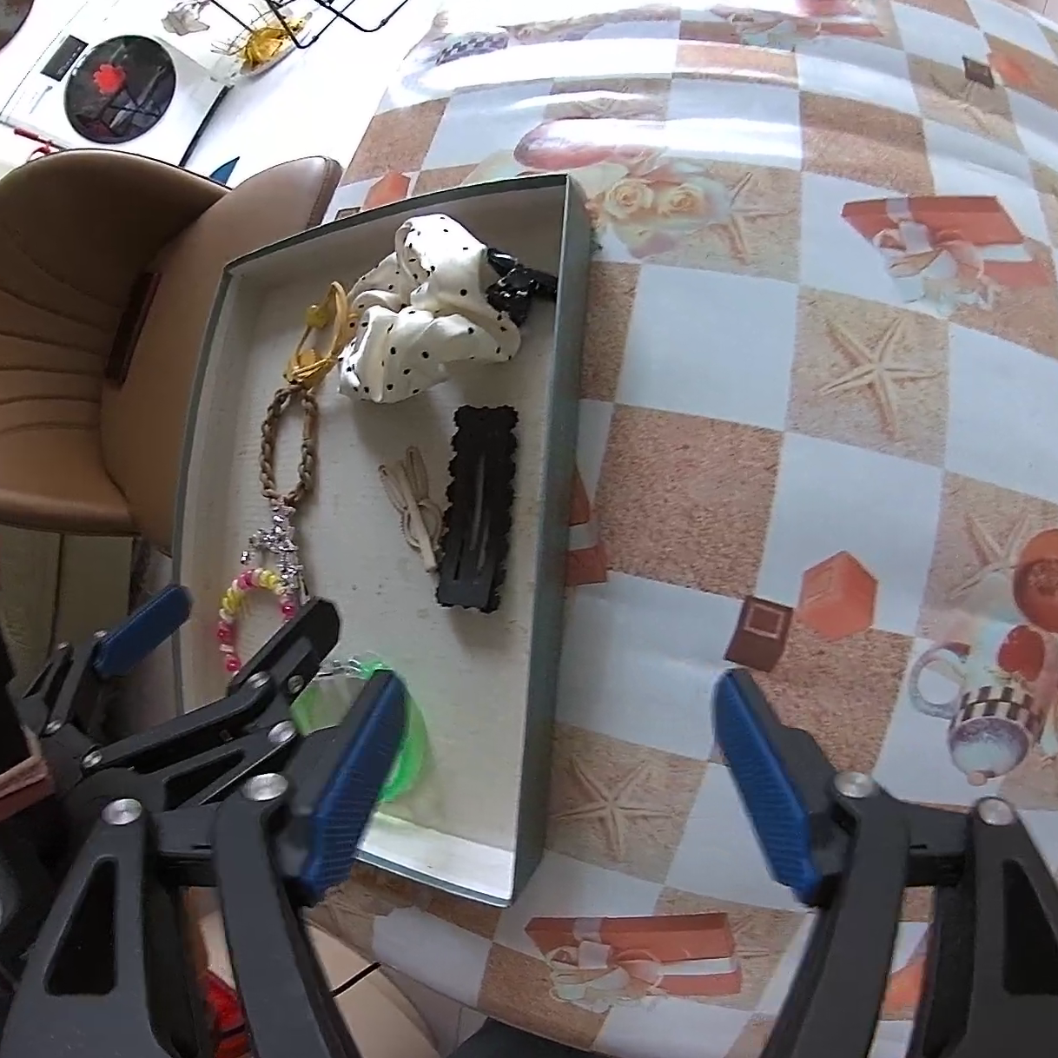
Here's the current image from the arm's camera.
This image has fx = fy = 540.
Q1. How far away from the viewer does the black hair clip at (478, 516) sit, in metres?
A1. 0.209 m

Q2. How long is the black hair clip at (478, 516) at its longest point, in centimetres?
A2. 7.9 cm

